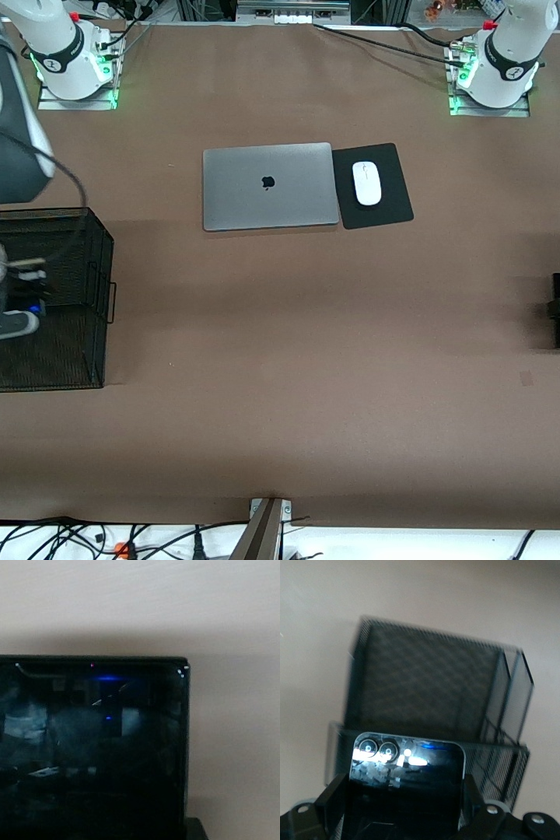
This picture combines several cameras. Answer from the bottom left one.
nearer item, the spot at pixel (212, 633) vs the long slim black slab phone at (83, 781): The long slim black slab phone at (83, 781).
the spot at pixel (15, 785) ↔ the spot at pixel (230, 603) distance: 4 inches.
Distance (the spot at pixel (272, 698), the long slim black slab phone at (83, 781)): 4 inches.
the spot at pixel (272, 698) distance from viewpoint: 7 inches.
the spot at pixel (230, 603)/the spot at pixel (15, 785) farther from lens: The spot at pixel (230, 603).
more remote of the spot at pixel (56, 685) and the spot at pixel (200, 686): The spot at pixel (200, 686).
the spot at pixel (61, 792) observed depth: 5 inches.
